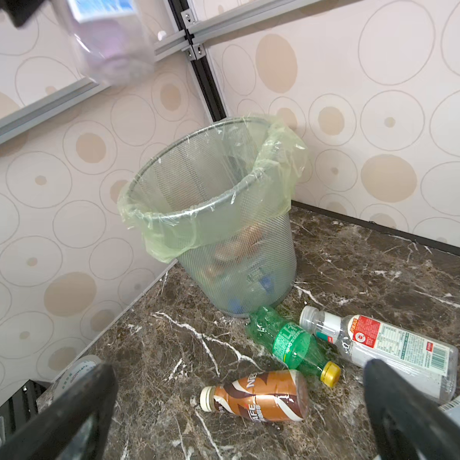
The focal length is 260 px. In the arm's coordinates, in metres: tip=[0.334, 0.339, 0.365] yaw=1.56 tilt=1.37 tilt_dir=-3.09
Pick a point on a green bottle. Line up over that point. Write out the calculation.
Green bottle: pixel (289, 343)
Going straight down, the gripper lands: below the image
Gap right in the image ≈ -0.013 m
Gap up in the image ≈ 0.163 m
Image right, in the arm's axes = (cos(yaw), sin(yaw)) = (cos(1.56), sin(1.56)) = (0.011, 1.000)
Image up, in the arm's axes = (-sin(yaw), cos(yaw)) = (-1.000, 0.011)
Move = gap right × image right + gap up × image up = -0.013 × (0.011, 1.000) + 0.163 × (-1.000, 0.011) = (-0.163, -0.011) m
Goal = tip + move = (0.334, 0.339) + (-0.163, -0.011) = (0.171, 0.328) m
Distance to move = √((-0.163)² + (-0.011)²) = 0.163 m
Lined up before moving (within 0.02 m)? 0.163 ≥ 0.02, so no
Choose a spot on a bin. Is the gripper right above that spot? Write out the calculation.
Bin: pixel (190, 222)
Going straight down, the gripper lands: below the image
Gap right in the image ≈ -0.089 m
Gap up in the image ≈ 0.214 m
Image right, in the arm's axes = (cos(yaw), sin(yaw)) = (cos(1.56), sin(1.56)) = (0.011, 1.000)
Image up, in the arm's axes = (-sin(yaw), cos(yaw)) = (-1.000, 0.011)
Move = gap right × image right + gap up × image up = -0.089 × (0.011, 1.000) + 0.214 × (-1.000, 0.011) = (-0.215, -0.087) m
Goal = tip + move = (0.334, 0.339) + (-0.215, -0.087) = (0.119, 0.252) m
Distance to move = √((-0.215)² + (-0.087)²) = 0.232 m
Lined up (within 0.02 m)? 0.232 ≥ 0.02, so no
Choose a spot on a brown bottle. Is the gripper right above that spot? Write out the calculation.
Brown bottle: pixel (258, 394)
Going straight down, the gripper lands: below the image
Gap right in the image ≈ -0.067 m
Gap up in the image ≈ 0.103 m
Image right, in the arm's axes = (cos(yaw), sin(yaw)) = (cos(1.56), sin(1.56)) = (0.011, 1.000)
Image up, in the arm's axes = (-sin(yaw), cos(yaw)) = (-1.000, 0.011)
Move = gap right × image right + gap up × image up = -0.067 × (0.011, 1.000) + 0.103 × (-1.000, 0.011) = (-0.104, -0.066) m
Goal = tip + move = (0.334, 0.339) + (-0.104, -0.066) = (0.230, 0.273) m
Distance to move = √((-0.104)² + (-0.066)²) = 0.123 m
Lined up (within 0.02 m)? 0.123 ≥ 0.02, so no
